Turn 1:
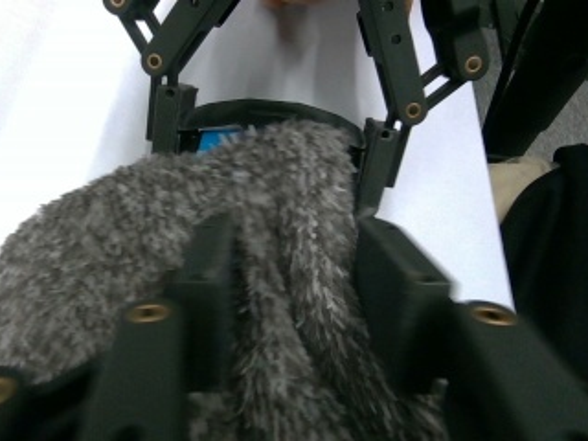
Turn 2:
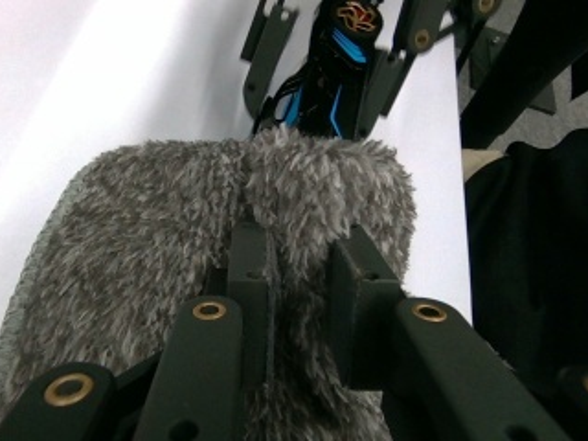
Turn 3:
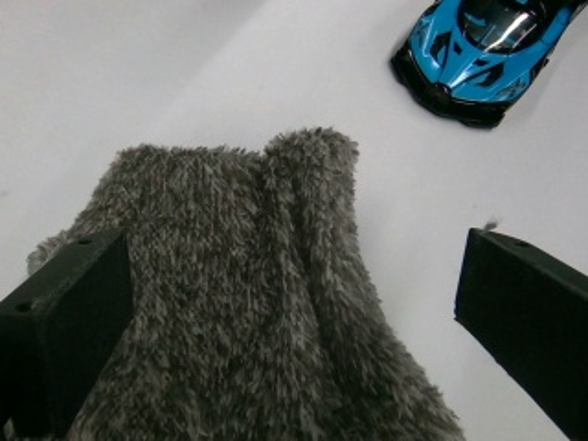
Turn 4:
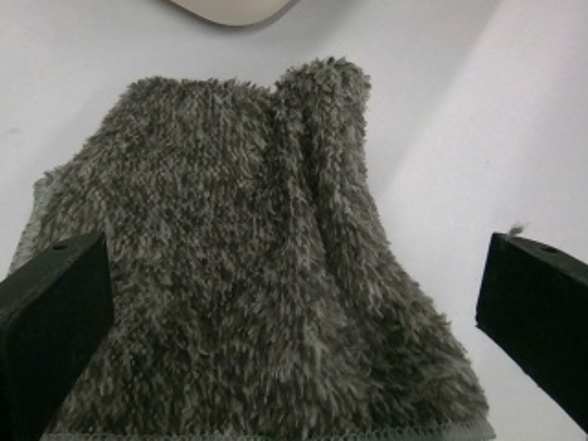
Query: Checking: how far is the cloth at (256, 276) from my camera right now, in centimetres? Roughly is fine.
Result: Approx. 12 centimeters
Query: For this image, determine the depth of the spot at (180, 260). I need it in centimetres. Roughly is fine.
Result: Approx. 12 centimeters
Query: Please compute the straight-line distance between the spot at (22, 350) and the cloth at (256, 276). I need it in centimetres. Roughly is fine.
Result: Approx. 7 centimeters
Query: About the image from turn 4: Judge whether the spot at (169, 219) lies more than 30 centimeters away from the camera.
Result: No
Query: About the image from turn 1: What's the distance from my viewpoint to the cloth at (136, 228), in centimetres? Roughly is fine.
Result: Approx. 10 centimeters
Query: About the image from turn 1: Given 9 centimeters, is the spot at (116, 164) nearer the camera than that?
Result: No
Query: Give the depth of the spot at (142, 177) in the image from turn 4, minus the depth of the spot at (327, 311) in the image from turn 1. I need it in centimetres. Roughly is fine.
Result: 4 centimeters
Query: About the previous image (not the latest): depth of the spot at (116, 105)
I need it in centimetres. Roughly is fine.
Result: Approx. 19 centimeters
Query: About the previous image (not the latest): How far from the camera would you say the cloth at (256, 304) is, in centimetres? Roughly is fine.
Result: Approx. 13 centimeters
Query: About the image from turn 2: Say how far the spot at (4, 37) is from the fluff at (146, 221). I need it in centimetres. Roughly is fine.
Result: Approx. 17 centimeters
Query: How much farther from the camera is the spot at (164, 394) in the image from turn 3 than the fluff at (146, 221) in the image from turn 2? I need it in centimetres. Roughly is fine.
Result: 2 centimeters
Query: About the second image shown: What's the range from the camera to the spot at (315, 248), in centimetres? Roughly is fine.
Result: Approx. 9 centimeters
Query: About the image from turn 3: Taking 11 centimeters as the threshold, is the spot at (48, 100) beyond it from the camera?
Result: Yes
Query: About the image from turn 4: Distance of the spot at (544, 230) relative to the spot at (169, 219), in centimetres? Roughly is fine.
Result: Approx. 16 centimeters
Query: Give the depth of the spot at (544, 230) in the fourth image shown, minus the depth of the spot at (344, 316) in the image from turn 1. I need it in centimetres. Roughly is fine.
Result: 10 centimeters
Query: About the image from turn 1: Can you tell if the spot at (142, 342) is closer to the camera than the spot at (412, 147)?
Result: Yes
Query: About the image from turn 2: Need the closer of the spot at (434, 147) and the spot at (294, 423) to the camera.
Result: The spot at (294, 423)
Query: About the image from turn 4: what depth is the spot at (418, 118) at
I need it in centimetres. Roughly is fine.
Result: Approx. 20 centimeters
